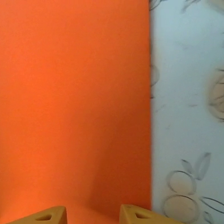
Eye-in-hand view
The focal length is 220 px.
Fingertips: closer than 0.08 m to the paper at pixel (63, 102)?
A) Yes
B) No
A) Yes
